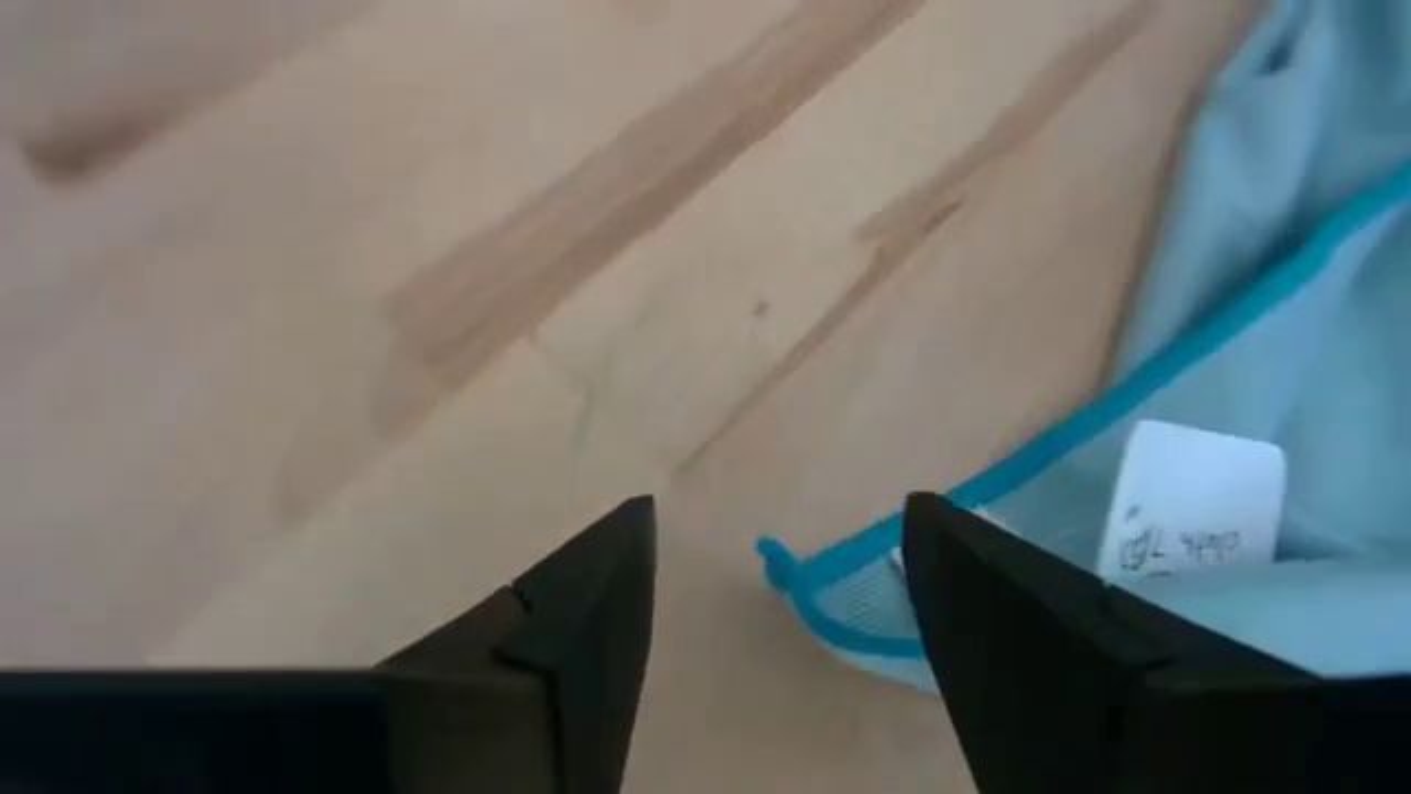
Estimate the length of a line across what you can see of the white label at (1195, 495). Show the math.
Actual size ≈ 3.0 cm
Endpoints: (1183, 571), (1206, 432)
Size in the image = √((1206 − 1183)² + (571 − 432)²) = 141 px
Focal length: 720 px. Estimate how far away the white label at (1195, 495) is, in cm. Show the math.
Distance = focal length × actual size ÷ size in the image = 720 × 3.0 ÷ 141 = 15.3 cm
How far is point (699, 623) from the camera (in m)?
0.14
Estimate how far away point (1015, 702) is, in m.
0.07
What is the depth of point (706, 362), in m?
0.16
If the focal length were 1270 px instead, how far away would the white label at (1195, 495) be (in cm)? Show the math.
Distance = focal length × actual size ÷ size in the image = 1270 × 3.0 ÷ 141 = 27.0 cm
